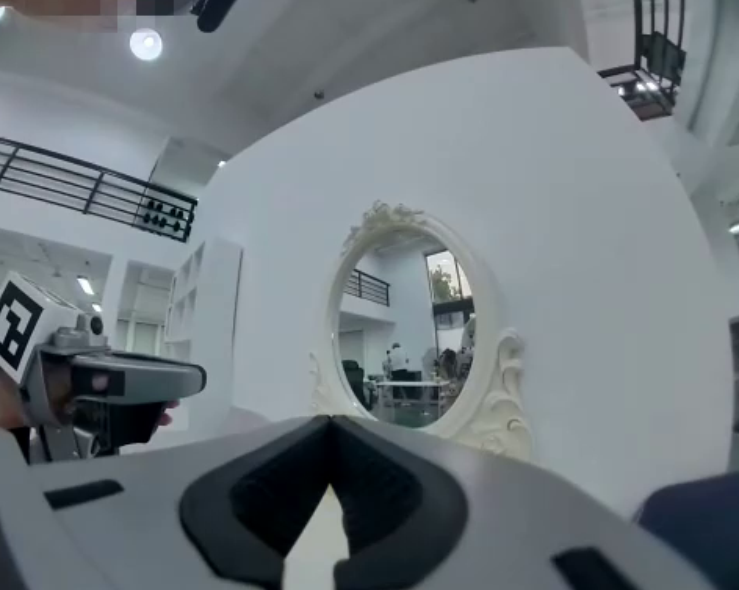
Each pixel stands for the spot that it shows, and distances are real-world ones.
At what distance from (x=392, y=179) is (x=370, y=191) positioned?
8.6 cm

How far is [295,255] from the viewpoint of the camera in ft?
3.140

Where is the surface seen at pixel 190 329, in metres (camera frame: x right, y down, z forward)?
(-1.046, 0.200, 1.135)

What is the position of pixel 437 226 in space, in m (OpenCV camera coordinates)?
(0.179, -0.178, 0.608)

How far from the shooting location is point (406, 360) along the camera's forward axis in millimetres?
635

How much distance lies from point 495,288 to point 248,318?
108.6 cm

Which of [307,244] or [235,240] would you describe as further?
[235,240]

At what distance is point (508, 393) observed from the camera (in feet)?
1.506

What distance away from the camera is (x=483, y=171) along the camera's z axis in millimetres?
580

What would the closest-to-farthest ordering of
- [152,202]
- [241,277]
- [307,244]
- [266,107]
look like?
[307,244]
[241,277]
[152,202]
[266,107]

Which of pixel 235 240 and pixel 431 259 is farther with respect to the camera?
pixel 235 240

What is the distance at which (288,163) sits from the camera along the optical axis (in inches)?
47.14

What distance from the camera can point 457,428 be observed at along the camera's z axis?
49.5 cm

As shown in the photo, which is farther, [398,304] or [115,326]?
[115,326]

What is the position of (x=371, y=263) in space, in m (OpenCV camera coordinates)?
(0.008, -0.100, 0.754)

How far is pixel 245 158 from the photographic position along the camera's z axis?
1745 mm

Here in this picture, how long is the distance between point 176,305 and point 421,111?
6.241 ft

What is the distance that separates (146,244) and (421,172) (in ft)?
10.964

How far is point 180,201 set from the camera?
278.5cm

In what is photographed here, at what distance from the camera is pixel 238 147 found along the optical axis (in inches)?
141.74

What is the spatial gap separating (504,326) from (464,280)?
0.147 metres

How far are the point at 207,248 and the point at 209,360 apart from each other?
0.678 metres

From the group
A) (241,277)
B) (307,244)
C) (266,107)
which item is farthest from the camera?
(266,107)
